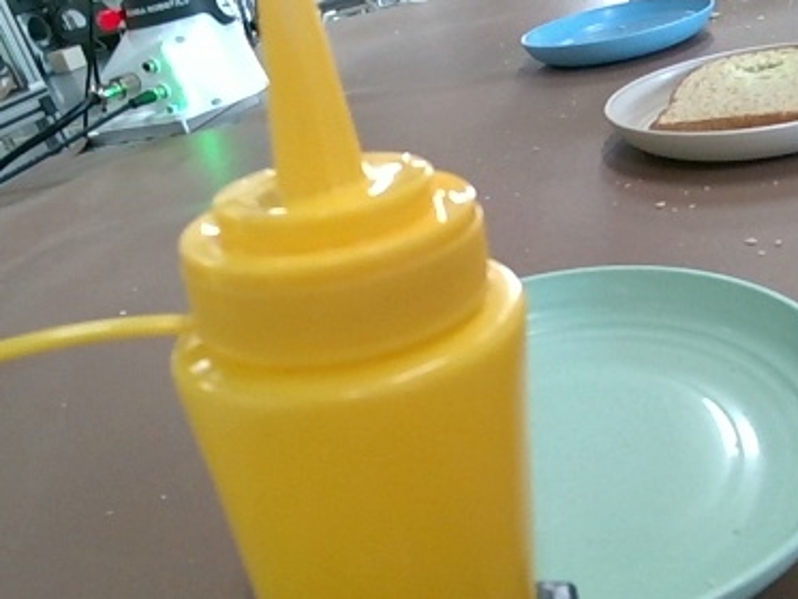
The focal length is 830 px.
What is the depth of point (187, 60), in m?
0.954
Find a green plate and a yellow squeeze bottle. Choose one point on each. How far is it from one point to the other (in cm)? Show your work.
Green plate: pixel (702, 411), depth ≈ 29.1 cm
Yellow squeeze bottle: pixel (351, 351), depth ≈ 8.1 cm
Difference across the image ≈ 8.9 cm
Depth difference = 29.1 - 8.1 = 21.0 cm
Total distance = sqrt(difference across the image^2 + depth difference^2) = sqrt(8.9^2 + 21.0^2) = 22.8 cm
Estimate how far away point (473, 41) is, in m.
1.052
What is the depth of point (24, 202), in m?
0.803
